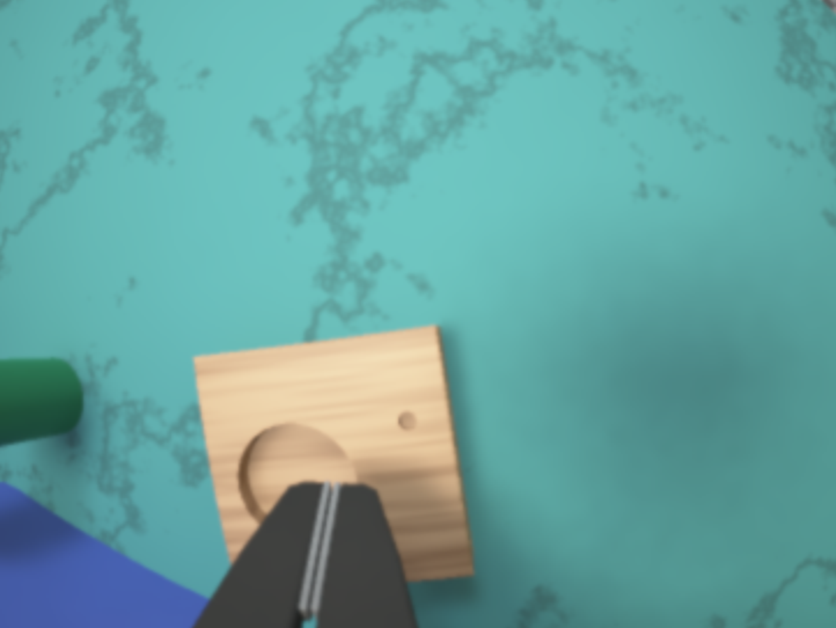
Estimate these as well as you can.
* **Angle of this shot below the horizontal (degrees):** 84
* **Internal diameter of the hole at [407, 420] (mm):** 4
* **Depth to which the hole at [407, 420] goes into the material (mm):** 3
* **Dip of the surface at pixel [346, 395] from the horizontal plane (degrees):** 0
